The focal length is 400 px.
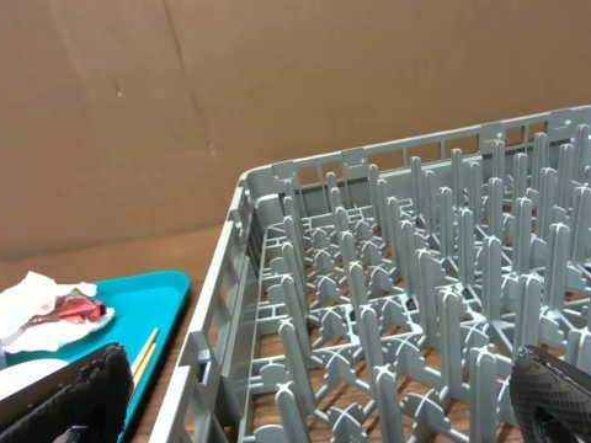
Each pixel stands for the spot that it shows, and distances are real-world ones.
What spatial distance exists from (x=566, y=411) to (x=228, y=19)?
0.556 m

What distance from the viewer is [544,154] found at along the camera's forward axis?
0.461m

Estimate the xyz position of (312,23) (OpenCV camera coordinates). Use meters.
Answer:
(0.022, -0.258, 0.519)

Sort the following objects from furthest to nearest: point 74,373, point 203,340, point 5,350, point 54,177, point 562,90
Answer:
point 54,177, point 562,90, point 5,350, point 203,340, point 74,373

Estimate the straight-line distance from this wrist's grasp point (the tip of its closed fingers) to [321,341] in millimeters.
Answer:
270

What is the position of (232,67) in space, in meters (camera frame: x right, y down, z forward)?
(-0.085, -0.210, 0.547)

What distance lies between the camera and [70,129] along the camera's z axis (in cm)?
59.7

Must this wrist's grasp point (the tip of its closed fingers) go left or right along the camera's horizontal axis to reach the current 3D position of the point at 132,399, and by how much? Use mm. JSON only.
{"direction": "left", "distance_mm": 142}

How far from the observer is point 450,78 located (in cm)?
54.0

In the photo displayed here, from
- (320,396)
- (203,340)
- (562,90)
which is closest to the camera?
(203,340)

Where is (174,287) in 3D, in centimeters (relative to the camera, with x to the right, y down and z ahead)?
(-14.6, 8.0, 49.5)

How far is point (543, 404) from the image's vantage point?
7.9 cm

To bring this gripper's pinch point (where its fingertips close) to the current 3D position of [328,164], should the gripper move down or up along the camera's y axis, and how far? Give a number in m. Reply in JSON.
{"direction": "up", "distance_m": 0.111}

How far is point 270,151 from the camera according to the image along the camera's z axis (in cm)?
59.9

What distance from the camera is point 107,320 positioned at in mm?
437

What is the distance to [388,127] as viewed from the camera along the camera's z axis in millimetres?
574

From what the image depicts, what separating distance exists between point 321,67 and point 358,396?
421mm

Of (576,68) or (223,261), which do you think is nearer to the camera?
(223,261)

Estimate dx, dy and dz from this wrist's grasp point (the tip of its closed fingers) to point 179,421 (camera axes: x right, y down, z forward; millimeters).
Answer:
(-62, 64, 104)

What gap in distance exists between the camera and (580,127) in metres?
0.468

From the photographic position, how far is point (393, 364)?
0.970 ft

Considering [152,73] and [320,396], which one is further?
[152,73]

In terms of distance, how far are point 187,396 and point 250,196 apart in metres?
0.326

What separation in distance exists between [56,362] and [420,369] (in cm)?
29.1

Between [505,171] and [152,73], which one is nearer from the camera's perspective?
[505,171]

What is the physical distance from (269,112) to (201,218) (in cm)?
20.5

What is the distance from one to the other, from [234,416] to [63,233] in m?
0.541
